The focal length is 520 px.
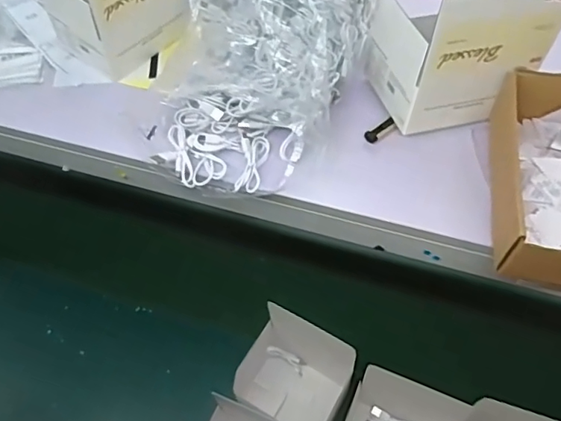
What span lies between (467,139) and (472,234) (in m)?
0.10

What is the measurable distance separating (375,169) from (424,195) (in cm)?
6.2

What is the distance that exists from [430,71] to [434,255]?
0.19 meters

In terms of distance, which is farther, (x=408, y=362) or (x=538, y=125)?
(x=408, y=362)

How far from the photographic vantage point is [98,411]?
100.0cm

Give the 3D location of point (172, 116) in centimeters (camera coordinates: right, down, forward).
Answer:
(-12.4, -10.9, 59.1)

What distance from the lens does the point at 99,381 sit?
100.2cm

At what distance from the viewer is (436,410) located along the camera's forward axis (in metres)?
0.83

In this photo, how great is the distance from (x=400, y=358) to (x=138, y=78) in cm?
57.5

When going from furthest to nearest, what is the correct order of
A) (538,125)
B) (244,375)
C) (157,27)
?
(244,375) → (157,27) → (538,125)

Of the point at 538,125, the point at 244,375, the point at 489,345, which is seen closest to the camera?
the point at 538,125

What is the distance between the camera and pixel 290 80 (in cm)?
55.8

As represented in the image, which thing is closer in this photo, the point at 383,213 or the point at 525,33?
the point at 525,33

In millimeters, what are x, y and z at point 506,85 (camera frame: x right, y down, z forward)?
(234, -130, 541)

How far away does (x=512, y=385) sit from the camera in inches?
29.67

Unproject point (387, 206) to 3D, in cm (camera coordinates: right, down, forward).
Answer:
(12.1, -0.6, 59.7)

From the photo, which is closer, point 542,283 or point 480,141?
point 542,283

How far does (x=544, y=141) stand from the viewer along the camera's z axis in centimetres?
55.1

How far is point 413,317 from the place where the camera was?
0.83 metres

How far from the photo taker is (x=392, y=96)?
577mm

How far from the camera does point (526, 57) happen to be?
53.5 cm

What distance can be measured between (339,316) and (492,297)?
0.25 m

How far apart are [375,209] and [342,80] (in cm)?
15.1
